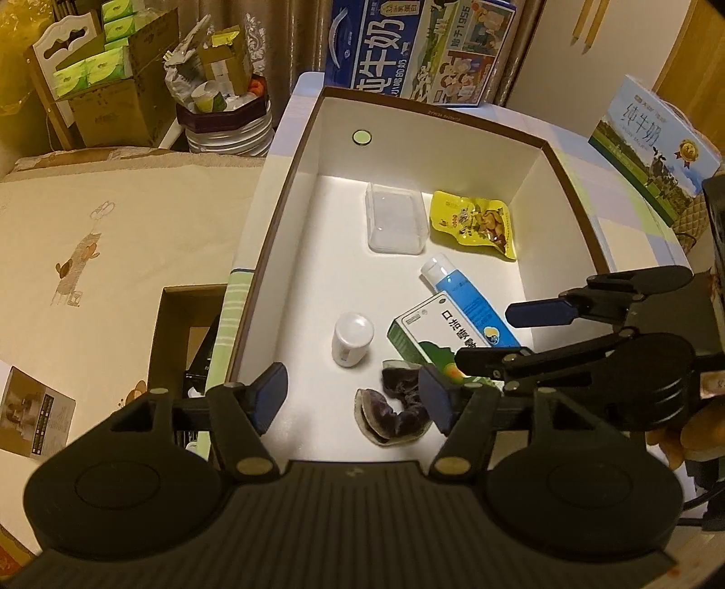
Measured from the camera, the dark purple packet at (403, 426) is 0.210 m away.
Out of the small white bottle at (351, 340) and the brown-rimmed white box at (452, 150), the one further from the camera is the brown-rimmed white box.
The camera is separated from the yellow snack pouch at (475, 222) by 0.346 m.
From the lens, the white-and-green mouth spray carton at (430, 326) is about 0.256 m away.
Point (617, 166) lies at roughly 0.532 m from the camera.
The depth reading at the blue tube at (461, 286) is 0.289 m.
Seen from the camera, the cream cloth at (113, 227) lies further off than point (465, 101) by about 0.115 m.
